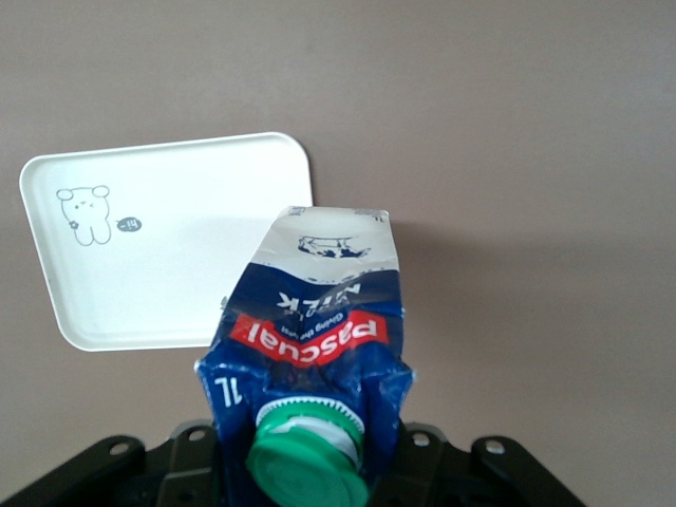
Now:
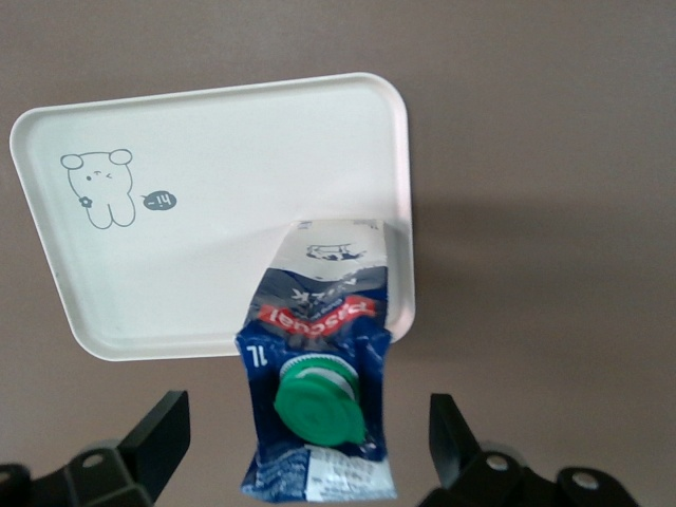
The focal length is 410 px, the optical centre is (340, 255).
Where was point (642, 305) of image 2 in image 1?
[506, 310]
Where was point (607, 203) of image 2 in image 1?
[468, 228]
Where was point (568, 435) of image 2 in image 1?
[460, 420]
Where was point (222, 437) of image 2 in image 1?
[177, 419]
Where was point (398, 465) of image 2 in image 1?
hidden
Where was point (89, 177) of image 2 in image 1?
[77, 206]
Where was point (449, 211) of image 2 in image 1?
hidden
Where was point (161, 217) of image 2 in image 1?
[130, 236]
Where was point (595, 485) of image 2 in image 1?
on the gripper
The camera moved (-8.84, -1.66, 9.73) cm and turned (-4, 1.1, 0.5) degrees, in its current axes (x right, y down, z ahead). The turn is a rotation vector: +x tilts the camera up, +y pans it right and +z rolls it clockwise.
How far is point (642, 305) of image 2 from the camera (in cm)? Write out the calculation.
In image 1: (506, 310)
Lens distortion: small
Corrected for the turn = (506, 310) rotated by (4, -1.1, -0.5) degrees = (496, 279)
Disparity in x = 496 − 642 = -146 px
Pixels from centre = 496 − 340 = 156 px
Depth = (focal length × move right − pixels from centre × move ahead) ÷ disparity = (410 × (-8.84) − 156 × 9.73) ÷ (-146) = (-3624.4 − 1517.88) ÷ (-146) = -5142.28 ÷ (-146) = 35.2 cm
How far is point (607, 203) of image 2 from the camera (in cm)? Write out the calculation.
In image 1: (468, 228)
Lens distortion: small
Corrected for the turn = (468, 228) rotated by (4, -1.1, -0.5) degrees = (460, 198)
Disparity in x = 460 − 607 = -147 px
Pixels from centre = 460 − 340 = 120 px
Depth = (focal length × move right − pixels from centre × move ahead) ÷ disparity = (410 × (-8.84) − 120 × 9.73) ÷ (-147) = (-3624.4 − 1167.6) ÷ (-147) = -4792 ÷ (-147) = 32.6 cm
